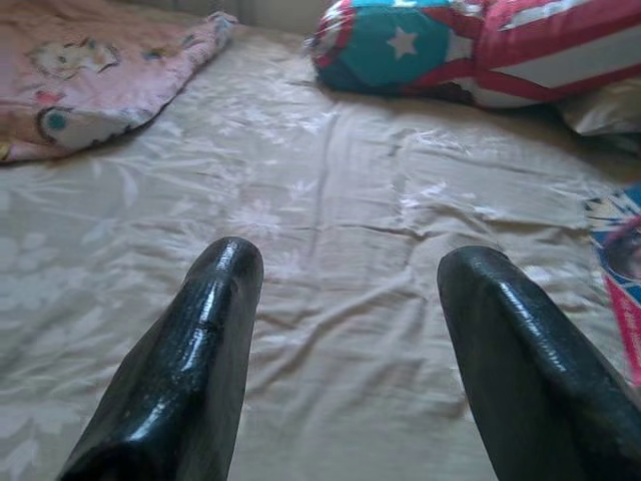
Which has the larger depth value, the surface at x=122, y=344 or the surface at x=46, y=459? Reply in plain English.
The surface at x=122, y=344.
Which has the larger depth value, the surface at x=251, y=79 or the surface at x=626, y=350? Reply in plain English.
The surface at x=251, y=79.
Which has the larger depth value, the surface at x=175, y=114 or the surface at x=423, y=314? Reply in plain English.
The surface at x=175, y=114.
